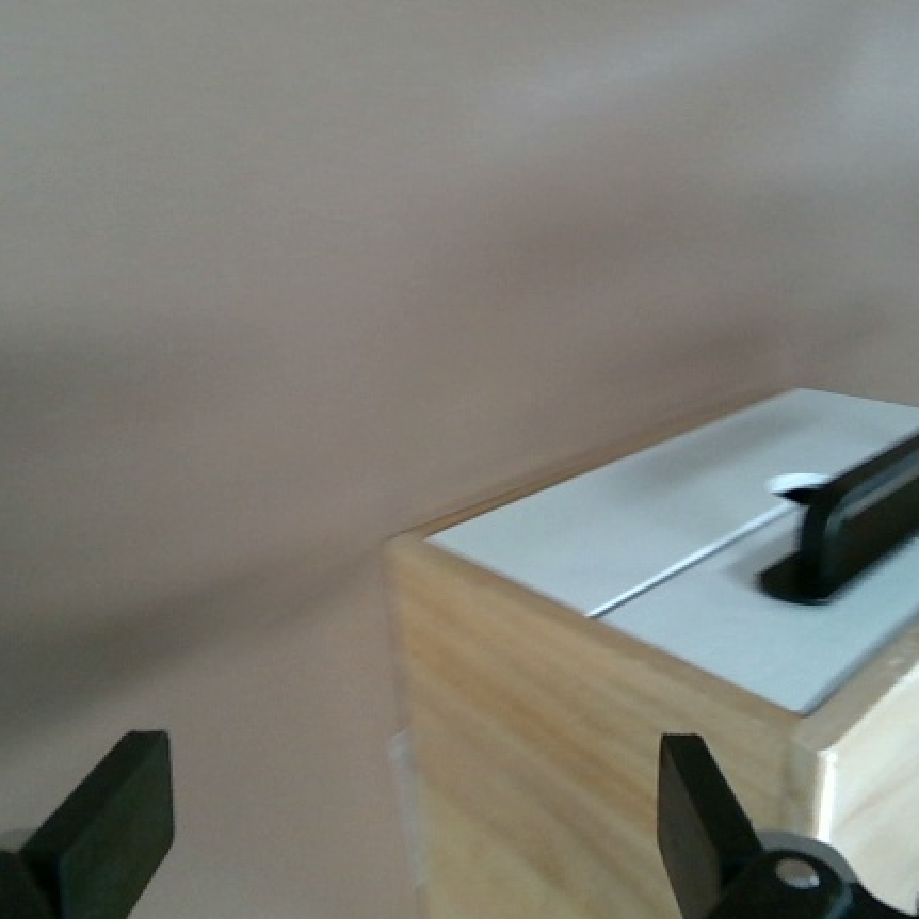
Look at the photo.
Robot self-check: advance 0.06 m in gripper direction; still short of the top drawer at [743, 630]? yep
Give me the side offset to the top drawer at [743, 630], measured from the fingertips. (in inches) I'd say 4.2 in to the right.
